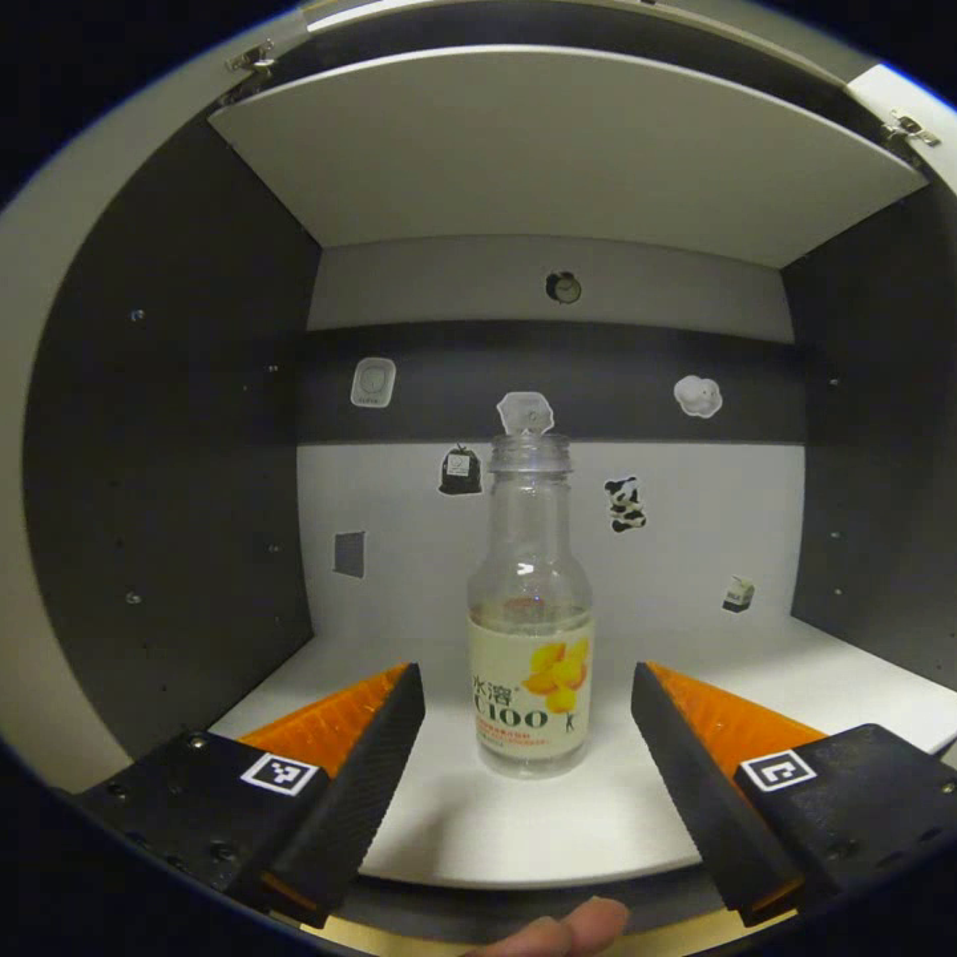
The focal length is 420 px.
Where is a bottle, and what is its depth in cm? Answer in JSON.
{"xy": [532, 596], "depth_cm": 16.8}
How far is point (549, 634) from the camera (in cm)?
16.4
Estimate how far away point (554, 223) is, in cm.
31.0
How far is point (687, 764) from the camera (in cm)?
8.2
